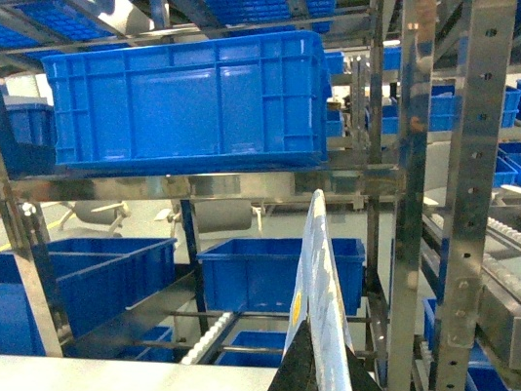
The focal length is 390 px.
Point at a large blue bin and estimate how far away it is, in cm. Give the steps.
Position in the image: (223, 104)
Edge pixels: (183, 44), (196, 172)
Apparent size = sqrt((196 - 183)^2 + (172 - 44)^2) = 129 px
Physical size: about 18.2 cm
Depth = focal length * physical size / apparent size = 390 * 18.2 / 129 = 55.0 cm
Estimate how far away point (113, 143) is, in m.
0.597
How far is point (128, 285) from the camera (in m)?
1.160
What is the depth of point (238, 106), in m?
0.559
